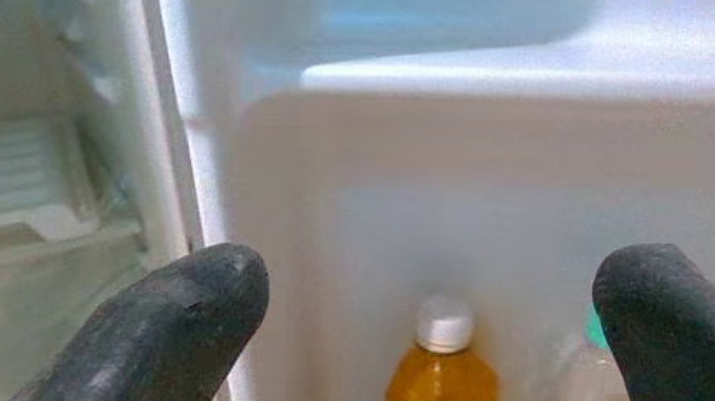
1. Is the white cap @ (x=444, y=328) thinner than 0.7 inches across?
no
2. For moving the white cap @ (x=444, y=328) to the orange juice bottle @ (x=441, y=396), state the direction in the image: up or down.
down
